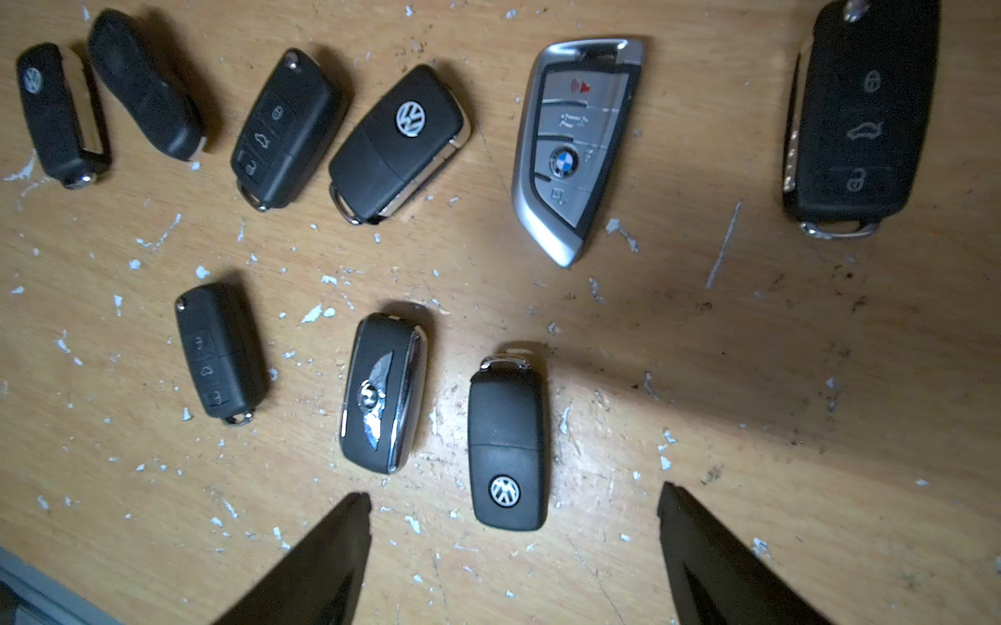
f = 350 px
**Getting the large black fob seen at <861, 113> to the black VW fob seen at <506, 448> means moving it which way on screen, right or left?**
left

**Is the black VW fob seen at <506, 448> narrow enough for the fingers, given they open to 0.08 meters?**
yes

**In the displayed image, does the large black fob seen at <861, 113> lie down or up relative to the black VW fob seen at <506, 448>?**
up

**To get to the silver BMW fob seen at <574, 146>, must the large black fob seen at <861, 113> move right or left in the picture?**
left

